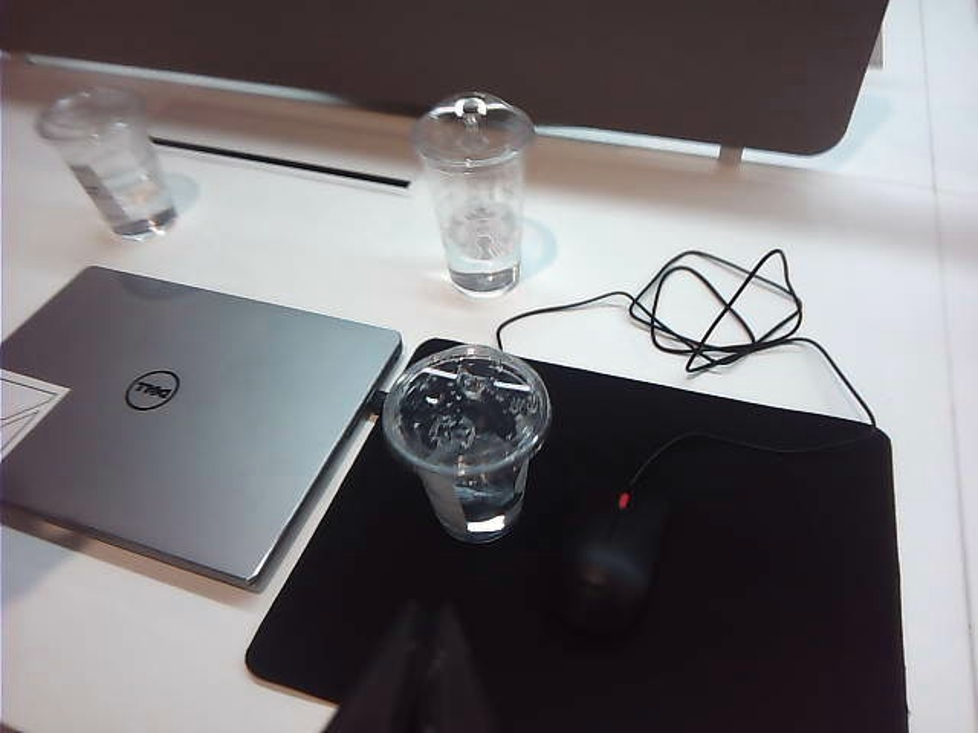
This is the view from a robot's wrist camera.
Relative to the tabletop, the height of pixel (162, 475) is 19 mm.
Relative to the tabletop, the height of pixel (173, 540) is 19 mm.
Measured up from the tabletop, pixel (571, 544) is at 27 mm.
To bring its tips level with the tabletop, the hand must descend 319 mm.
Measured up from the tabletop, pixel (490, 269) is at 32 mm.
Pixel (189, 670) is 0 mm above the tabletop.
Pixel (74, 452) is 19 mm above the tabletop.
